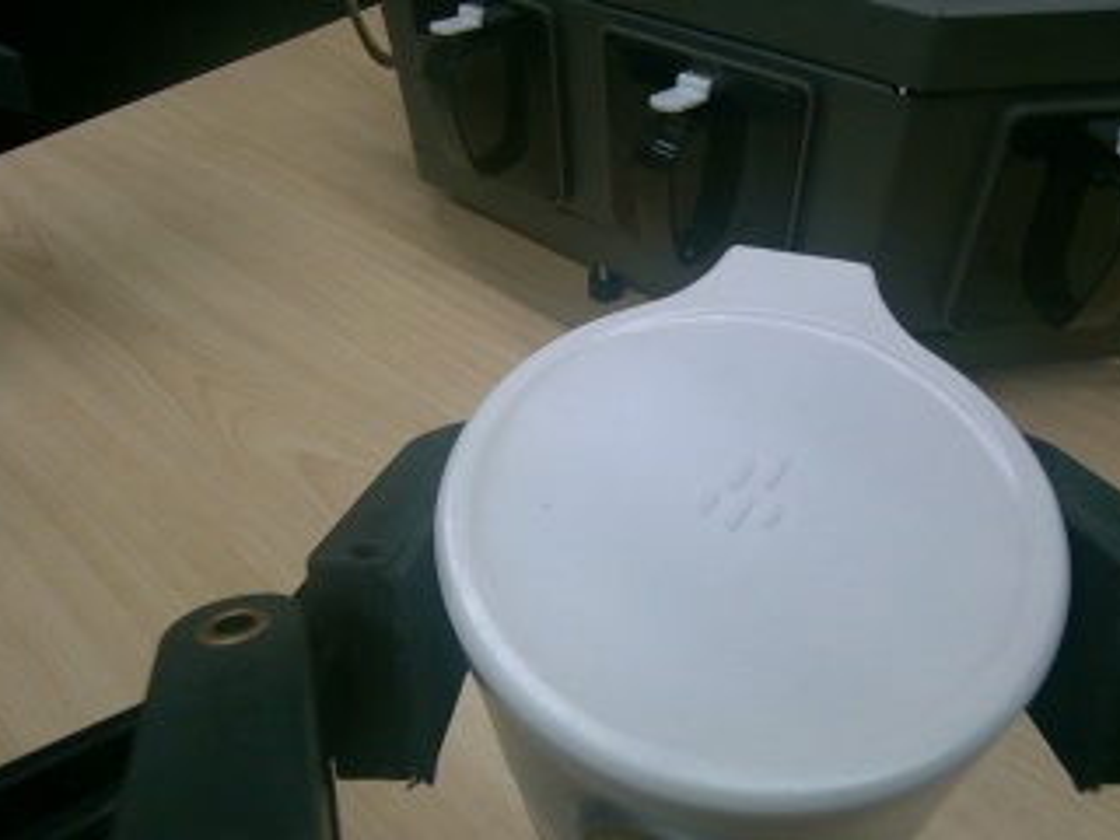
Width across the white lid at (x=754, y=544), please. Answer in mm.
59 mm
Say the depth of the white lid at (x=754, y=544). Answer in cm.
7.4 cm
